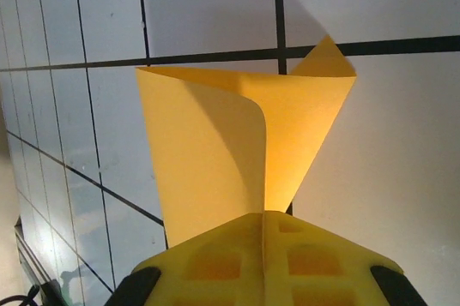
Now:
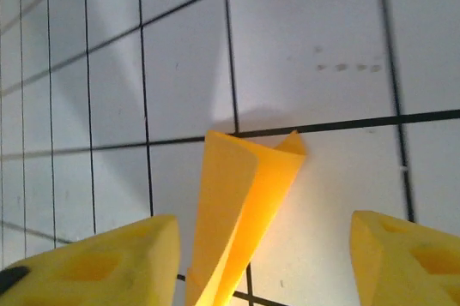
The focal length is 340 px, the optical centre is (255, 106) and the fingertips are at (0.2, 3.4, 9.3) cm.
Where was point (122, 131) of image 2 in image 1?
[116, 43]
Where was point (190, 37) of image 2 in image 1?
out of view
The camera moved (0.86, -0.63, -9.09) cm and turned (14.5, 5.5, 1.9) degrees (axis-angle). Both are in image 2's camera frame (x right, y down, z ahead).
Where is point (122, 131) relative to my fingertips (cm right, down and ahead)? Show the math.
Same point in image 1: (116, 43)
Lens distortion: small
Corrected for the turn = (116, 43) rotated by (-14.5, -5.5, -1.9) degrees = (78, 134)
Shift in x = 78 − 122 = -44 px
Pixels from centre = 78 − 255 = -177 px
Depth = (focal length × move right − pixels from centre × move ahead) / shift = (340 × 0.86 − (-177) × (-9.09)) / (-44) = (292.4 − 1608.93) / (-44) = -1316.53 / (-44) = 29.9 cm
Right of the camera = (x − centre x) × depth / focal length = (122 − 255) × 29.9 / 340 = -11.7 cm
Down from the camera = (y − centre y) × depth / focal length = (131 − 106) × 29.9 / 340 = 2.2 cm
Offset = (right, down, depth) − fingertips = (-11.7, 2.2, 29.9) − (0.2, 3.4, 9.3) = (-11.9, -1.2, 20.6) cm
Between the fingers? no
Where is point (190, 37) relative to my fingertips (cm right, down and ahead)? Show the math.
Same point in image 1: out of view, so can't triangulate
Estimated depth ≈ 24.7 cm
Right of the camera = (x − centre x) × depth / focal length = (190 − 255) × 24.7 / 340 = -4.7 cm
Down from the camera = (y − centre y) × depth / focal length = (37 − 106) × 24.7 / 340 = -5.0 cm
Offset = (right, down, depth) − fingertips = (-4.7, -5.0, 24.7) − (0.2, 3.4, 9.3) = (-4.9, -8.4, 15.4) cm
Between the fingers? no
